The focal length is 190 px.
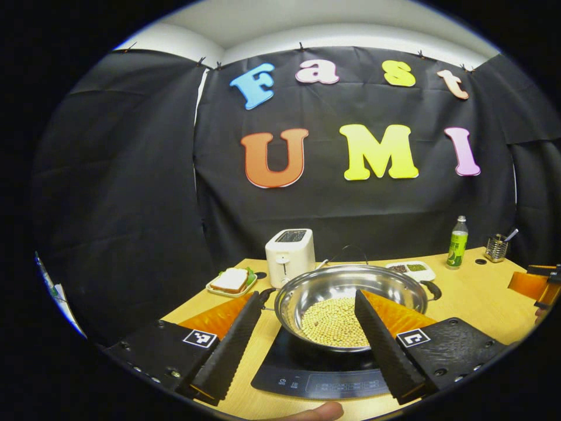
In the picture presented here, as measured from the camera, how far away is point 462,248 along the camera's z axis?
35.0cm

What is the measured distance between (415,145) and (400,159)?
0.115 metres

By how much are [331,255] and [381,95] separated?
2.995 ft

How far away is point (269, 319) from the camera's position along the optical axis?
0.357 meters

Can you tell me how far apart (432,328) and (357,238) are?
0.719m

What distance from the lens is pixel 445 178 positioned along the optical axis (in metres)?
0.573

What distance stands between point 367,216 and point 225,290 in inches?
24.21

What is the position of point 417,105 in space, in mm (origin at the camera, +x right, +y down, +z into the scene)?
(643, -609, 593)

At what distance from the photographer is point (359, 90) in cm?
66.5

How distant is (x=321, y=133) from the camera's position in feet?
2.437

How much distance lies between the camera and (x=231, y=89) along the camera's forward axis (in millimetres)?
801

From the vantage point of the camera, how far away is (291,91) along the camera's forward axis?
74.3 cm

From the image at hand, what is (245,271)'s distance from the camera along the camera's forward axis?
22.46 inches

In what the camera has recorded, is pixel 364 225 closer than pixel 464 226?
No

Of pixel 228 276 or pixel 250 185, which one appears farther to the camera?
pixel 250 185

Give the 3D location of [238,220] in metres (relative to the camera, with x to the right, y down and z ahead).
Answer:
(-0.196, 0.053, 0.854)

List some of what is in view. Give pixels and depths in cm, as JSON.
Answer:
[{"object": "square black-and-white fiducial marker", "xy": [198, 338], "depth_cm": 6.4}]

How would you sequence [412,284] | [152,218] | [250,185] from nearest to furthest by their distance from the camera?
[412,284] < [152,218] < [250,185]
